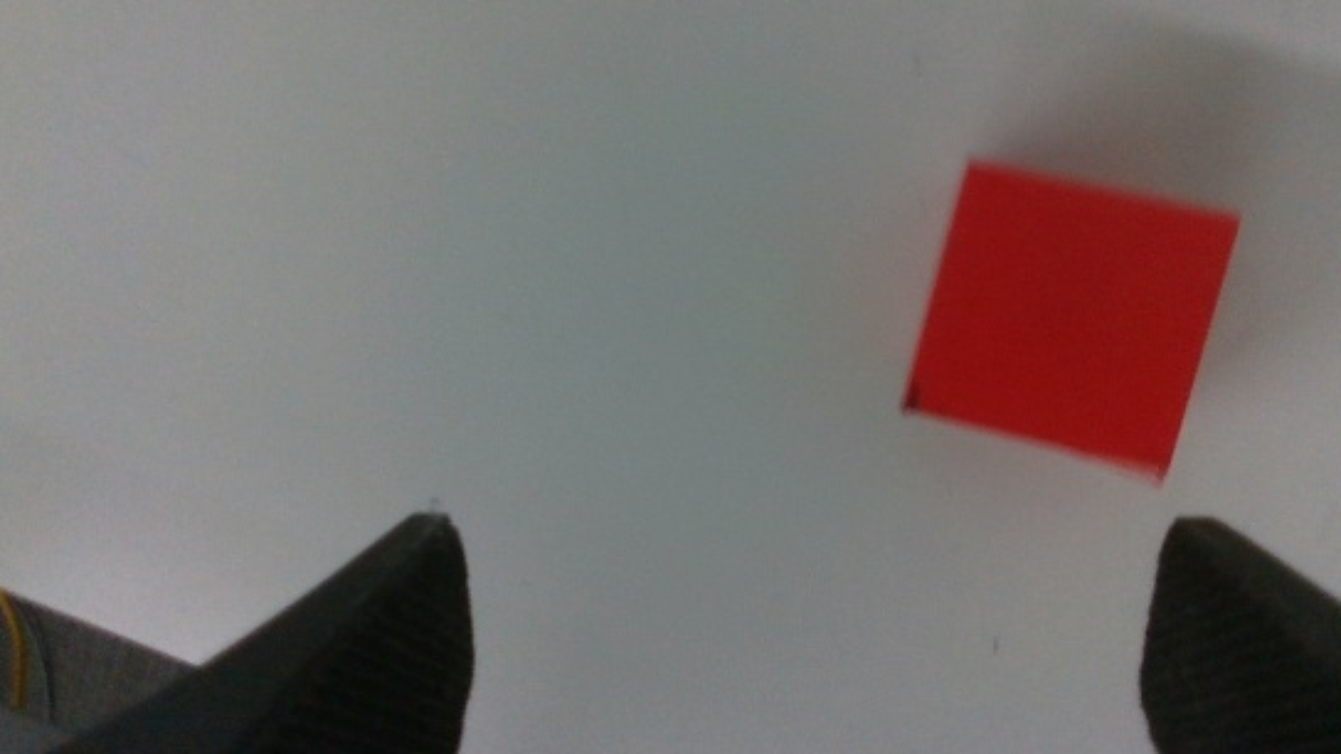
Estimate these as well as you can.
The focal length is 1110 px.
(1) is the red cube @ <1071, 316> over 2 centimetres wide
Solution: Yes.
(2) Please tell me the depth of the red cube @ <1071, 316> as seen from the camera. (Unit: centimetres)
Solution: The range from the camera to the red cube @ <1071, 316> is 19.9 centimetres.
